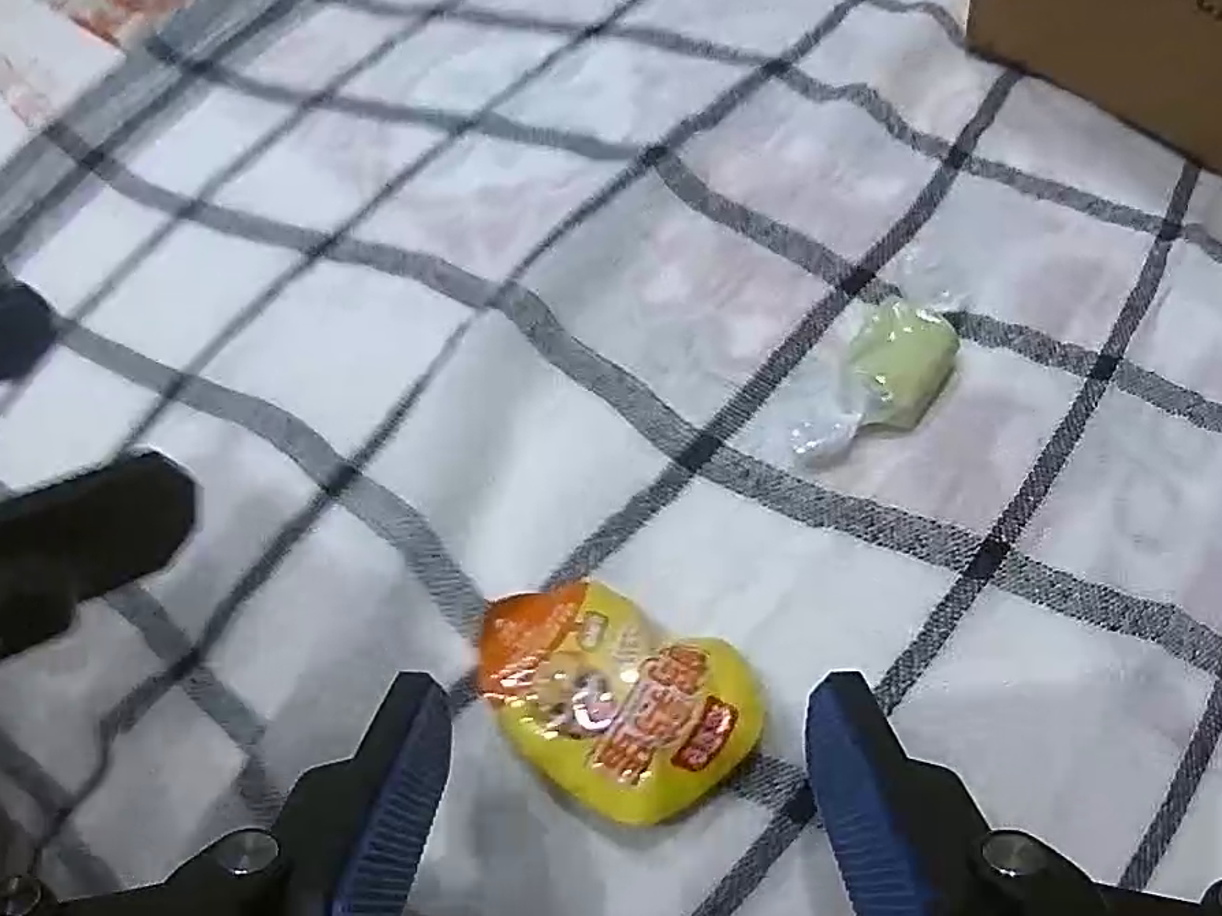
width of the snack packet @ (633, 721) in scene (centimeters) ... 3.1
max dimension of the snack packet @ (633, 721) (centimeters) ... 4.6
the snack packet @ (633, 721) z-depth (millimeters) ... 124
